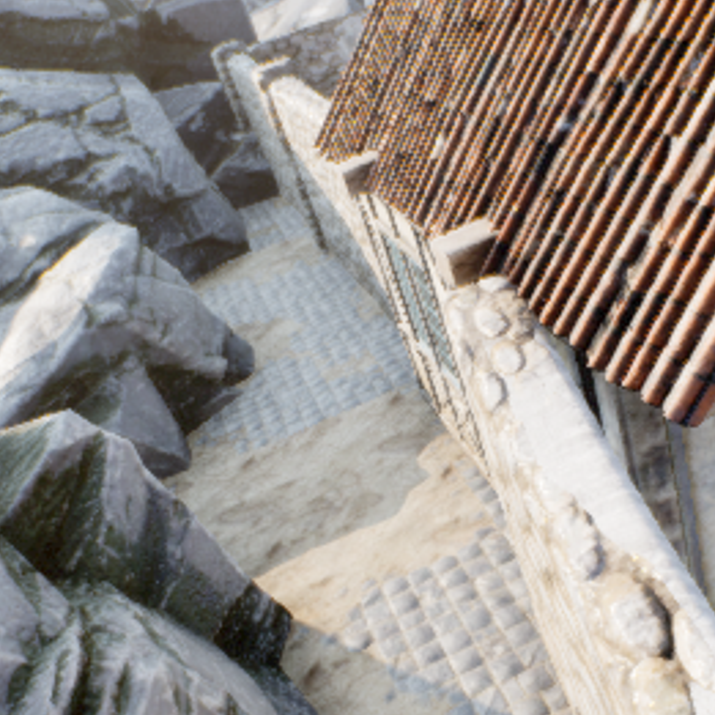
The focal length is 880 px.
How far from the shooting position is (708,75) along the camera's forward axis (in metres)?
4.39

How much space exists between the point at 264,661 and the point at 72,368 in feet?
16.6

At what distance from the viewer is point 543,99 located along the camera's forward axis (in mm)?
5855

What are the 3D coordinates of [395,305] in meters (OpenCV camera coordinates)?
(0.48, -0.52, 10.25)

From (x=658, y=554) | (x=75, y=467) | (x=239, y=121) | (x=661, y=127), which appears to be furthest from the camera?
(x=239, y=121)

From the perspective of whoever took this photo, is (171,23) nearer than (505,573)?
No

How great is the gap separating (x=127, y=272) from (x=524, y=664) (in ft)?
26.4

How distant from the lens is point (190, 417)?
40.1ft

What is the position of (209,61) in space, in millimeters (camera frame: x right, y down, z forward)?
(-3532, -7053, 23368)

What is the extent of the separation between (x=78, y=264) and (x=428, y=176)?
7.13 metres

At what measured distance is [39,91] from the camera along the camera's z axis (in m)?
19.1

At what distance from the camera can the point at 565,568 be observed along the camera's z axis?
128 inches

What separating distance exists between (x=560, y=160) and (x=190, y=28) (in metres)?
19.5

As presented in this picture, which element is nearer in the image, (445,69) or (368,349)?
(445,69)

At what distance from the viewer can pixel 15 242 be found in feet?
45.3

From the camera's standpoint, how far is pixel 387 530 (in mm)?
8711

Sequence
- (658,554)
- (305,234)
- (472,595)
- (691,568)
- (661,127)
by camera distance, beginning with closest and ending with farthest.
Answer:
(658,554), (661,127), (691,568), (472,595), (305,234)

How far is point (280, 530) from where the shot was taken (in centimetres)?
935

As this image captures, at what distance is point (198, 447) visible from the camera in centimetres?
1171

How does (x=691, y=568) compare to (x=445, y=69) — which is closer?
(x=691, y=568)

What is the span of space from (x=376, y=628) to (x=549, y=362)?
12.9ft

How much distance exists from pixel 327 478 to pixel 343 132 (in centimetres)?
372

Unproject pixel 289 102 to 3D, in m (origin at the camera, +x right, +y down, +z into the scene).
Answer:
(-0.98, -3.76, 14.31)
